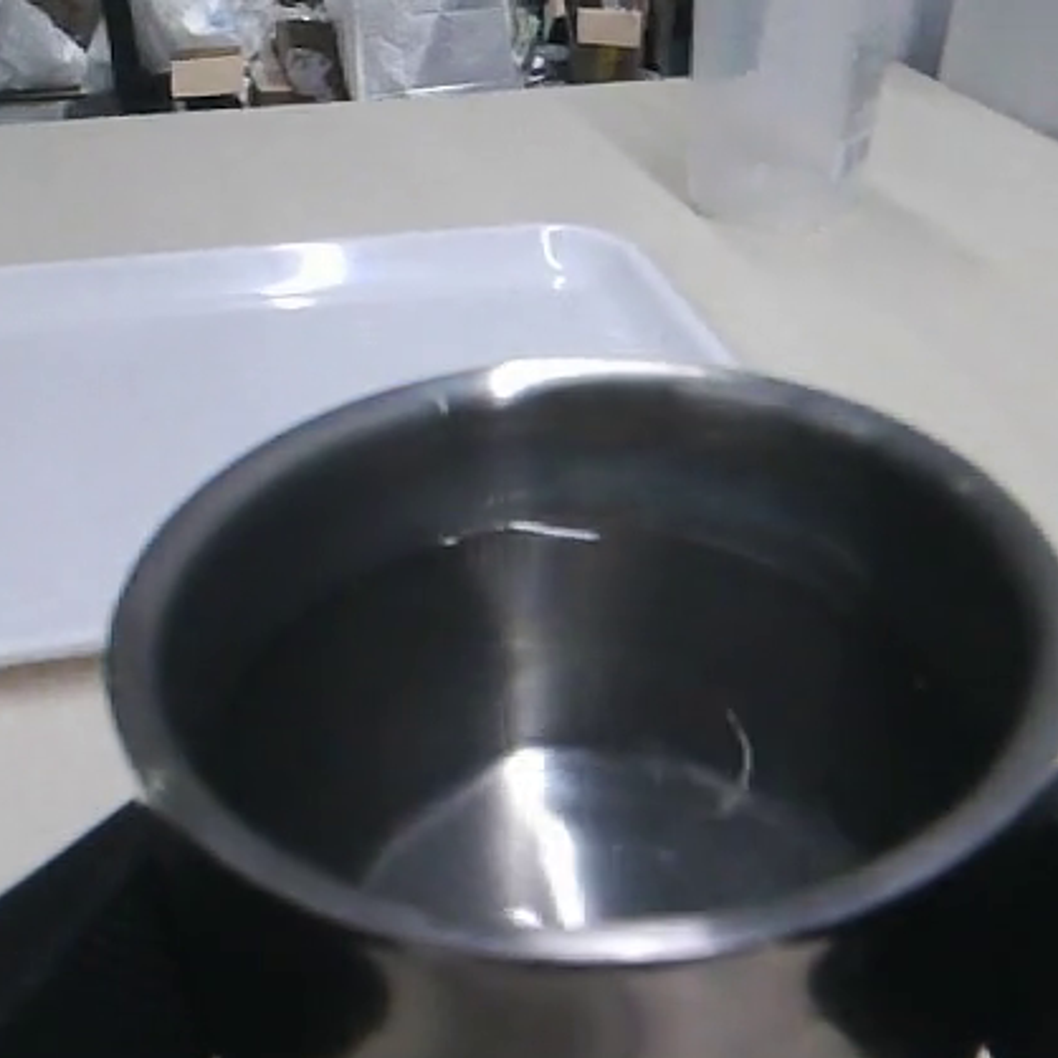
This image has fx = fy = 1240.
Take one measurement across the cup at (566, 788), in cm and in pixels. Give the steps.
Real span ≈ 6.1 cm
Edge pixels: (145, 788), (1039, 788)
Span in pixels = 1039 - 145 = 894 px
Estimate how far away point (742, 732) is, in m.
0.14
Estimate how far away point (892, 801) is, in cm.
13.0
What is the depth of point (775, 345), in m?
0.41
